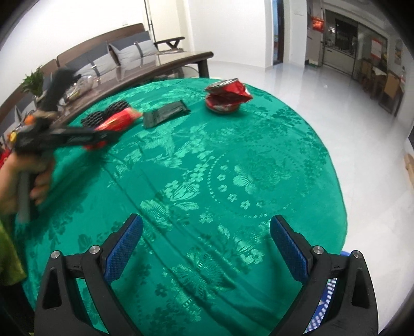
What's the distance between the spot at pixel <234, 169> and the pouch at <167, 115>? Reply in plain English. About 162 millimetres apart.
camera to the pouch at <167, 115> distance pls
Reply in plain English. 263 millimetres, roughly.
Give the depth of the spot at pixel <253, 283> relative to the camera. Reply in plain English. Approximately 92 millimetres.
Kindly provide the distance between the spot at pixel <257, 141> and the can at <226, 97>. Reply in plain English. Close to 93 millimetres.
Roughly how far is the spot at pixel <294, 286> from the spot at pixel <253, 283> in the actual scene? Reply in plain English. Around 33 millimetres, point to point.
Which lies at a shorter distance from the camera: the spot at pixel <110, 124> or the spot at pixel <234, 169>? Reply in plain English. the spot at pixel <234, 169>
